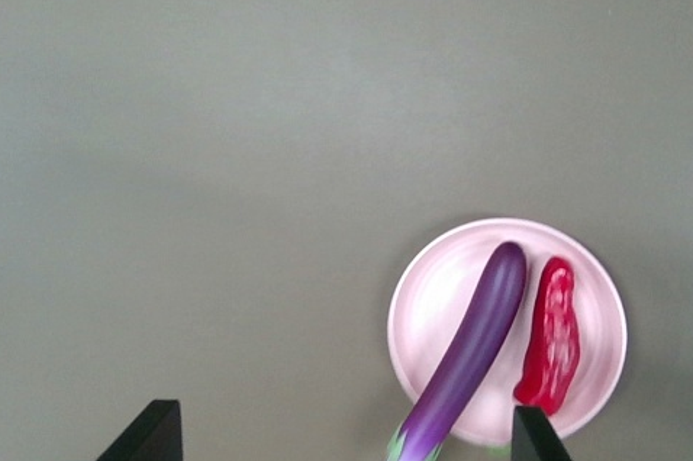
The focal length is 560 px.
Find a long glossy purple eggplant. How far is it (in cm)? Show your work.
Position in the image: (483, 331)
Edges: (437, 369), (474, 389)
Size in pixels = √((474 - 437)² + (389 - 369)²) = 42 px
Actual size ≈ 3.3 cm
Depth = focal length · actual size / size in pixels = 560 · 3.3 / 42 = 44.0 cm
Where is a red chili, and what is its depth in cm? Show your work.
Position in the image: (554, 352)
Edges: (531, 330), (579, 341)
Size in pixels = √((579 - 531)² + (341 - 330)²) = 49 px
Actual size ≈ 3.9 cm
Depth = focal length · actual size / size in pixels = 560 · 3.9 / 49 = 44.6 cm
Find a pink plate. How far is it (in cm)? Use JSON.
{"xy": [438, 283], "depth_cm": 50.2}
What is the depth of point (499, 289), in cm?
44.4
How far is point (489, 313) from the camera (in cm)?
44.5
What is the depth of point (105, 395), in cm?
60.6
